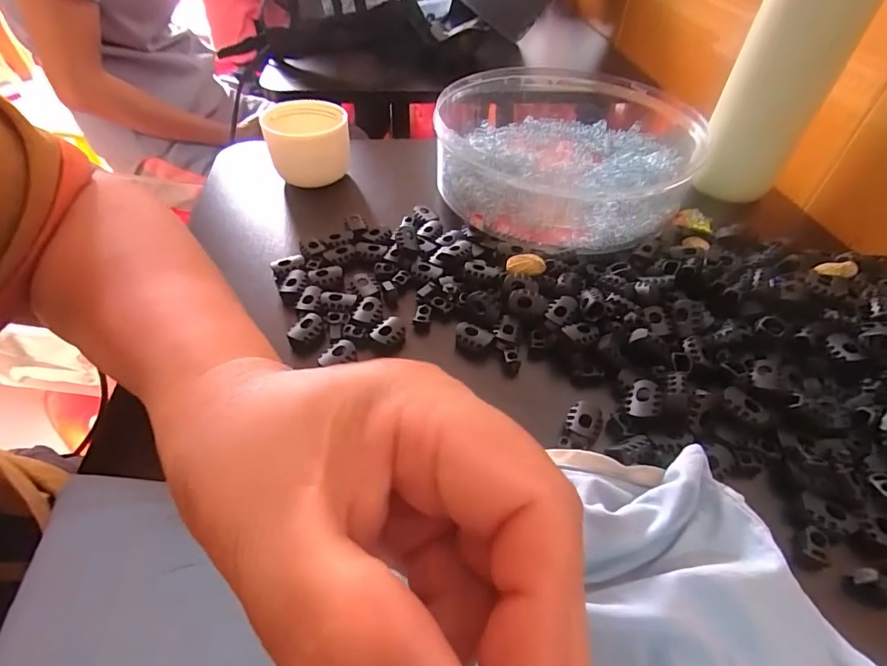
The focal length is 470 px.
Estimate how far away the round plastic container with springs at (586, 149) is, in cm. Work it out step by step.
Edges: (434, 130), (705, 159)
Physical size ≈ 21.5 cm
Size in pixels = √((705 − 434)² + (159 − 130)²) = 273 px
Depth = focal length × physical size ÷ size in pixels = 470 × 21.5 ÷ 273 = 37.0 cm
